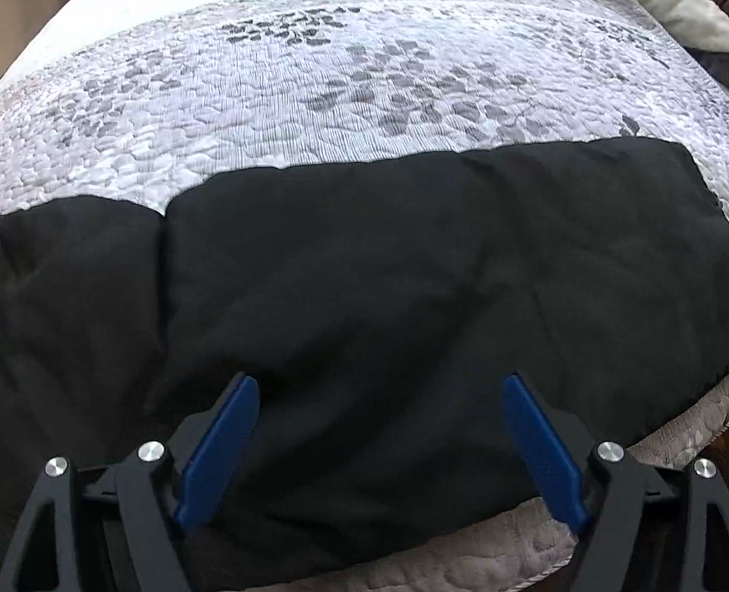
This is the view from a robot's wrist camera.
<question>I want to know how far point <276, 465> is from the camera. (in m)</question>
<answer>Roughly 0.126 m.</answer>
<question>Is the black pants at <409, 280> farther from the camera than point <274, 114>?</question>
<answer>No.</answer>
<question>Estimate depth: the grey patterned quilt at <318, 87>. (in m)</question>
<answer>Roughly 0.282 m.</answer>
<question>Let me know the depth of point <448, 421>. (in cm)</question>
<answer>Roughly 14.3 cm.</answer>
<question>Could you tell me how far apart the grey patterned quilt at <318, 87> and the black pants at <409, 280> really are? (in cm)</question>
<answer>Roughly 21.7 cm.</answer>
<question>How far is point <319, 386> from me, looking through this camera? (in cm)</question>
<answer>Roughly 13.7 cm.</answer>
